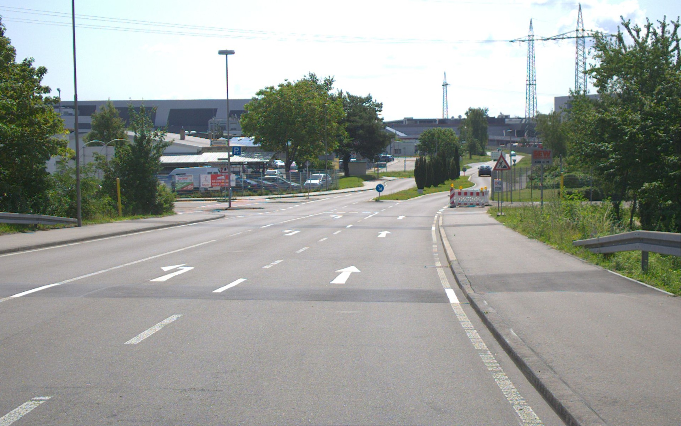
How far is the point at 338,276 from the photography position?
21163 millimetres

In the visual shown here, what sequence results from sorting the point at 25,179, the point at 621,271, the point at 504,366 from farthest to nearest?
the point at 25,179, the point at 621,271, the point at 504,366

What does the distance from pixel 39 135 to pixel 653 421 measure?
35869mm

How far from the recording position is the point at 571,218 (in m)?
32.0

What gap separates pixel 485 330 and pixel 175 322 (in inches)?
136

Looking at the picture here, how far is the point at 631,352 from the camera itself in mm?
10457

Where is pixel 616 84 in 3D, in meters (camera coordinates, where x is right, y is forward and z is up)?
(8.91, 38.83, 3.95)

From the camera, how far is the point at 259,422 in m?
7.89

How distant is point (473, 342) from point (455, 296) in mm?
5208

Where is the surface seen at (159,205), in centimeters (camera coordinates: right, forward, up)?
(-850, 5778, 15)

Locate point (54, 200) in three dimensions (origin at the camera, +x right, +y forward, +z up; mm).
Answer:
(-10081, 43092, 287)

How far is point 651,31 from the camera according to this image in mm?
37834

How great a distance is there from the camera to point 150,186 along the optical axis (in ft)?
186

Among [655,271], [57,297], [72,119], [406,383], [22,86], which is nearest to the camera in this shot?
[406,383]

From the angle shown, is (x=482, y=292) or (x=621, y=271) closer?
(x=482, y=292)

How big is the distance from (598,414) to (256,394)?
262 centimetres

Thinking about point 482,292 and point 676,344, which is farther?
point 482,292

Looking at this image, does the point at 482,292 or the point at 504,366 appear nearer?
the point at 504,366

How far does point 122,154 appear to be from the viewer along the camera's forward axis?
225 feet

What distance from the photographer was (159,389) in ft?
30.4

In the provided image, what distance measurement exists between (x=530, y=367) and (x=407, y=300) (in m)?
6.67

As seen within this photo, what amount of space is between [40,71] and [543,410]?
117 feet

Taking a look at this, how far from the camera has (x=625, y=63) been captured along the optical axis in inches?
1500
